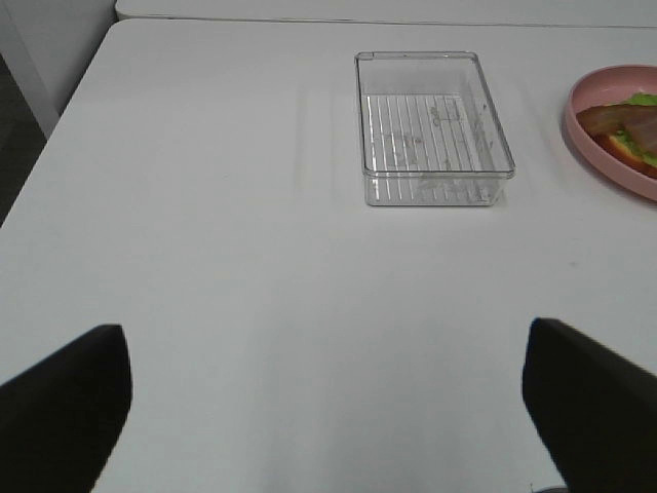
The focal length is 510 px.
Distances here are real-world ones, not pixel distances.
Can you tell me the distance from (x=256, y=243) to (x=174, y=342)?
10.9 centimetres

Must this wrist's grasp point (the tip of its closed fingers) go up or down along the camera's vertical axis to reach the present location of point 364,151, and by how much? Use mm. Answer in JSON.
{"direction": "up", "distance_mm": 100}

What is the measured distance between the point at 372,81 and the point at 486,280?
27.6 cm

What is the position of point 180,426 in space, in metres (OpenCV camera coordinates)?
(-0.098, 0.136, 0.343)

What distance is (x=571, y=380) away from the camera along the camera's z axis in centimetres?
10.2

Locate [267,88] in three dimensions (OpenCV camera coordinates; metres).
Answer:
(-0.069, -0.158, 0.595)

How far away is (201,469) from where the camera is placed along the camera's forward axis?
0.325 m

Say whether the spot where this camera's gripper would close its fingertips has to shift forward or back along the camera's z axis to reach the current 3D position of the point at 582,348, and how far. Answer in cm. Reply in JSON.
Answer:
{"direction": "back", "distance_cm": 2.0}

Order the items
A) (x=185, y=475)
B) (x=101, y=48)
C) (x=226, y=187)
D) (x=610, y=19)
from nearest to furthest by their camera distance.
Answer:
(x=185, y=475), (x=226, y=187), (x=101, y=48), (x=610, y=19)

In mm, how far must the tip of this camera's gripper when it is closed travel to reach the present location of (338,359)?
264

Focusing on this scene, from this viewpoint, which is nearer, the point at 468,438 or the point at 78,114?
the point at 468,438

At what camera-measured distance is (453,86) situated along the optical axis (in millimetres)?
588

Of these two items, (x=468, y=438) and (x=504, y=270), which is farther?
(x=504, y=270)

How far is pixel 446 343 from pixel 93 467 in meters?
0.317

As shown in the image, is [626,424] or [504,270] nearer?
[626,424]

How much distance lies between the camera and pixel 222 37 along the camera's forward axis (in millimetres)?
664

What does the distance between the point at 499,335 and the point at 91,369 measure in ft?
1.134

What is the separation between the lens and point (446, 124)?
55.8 cm

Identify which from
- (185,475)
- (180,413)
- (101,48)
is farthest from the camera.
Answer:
(101,48)

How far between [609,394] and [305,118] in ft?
1.638

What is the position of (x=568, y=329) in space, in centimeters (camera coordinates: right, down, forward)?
(5.2, 2.3, 11.1)

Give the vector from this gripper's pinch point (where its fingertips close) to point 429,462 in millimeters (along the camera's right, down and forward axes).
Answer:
(67, 122, 209)

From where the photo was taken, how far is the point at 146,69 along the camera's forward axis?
2.021 ft

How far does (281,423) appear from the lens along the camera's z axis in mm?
344

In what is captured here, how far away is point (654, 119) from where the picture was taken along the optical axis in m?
0.504

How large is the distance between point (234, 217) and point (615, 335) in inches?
12.92

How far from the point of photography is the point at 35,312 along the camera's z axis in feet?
1.304
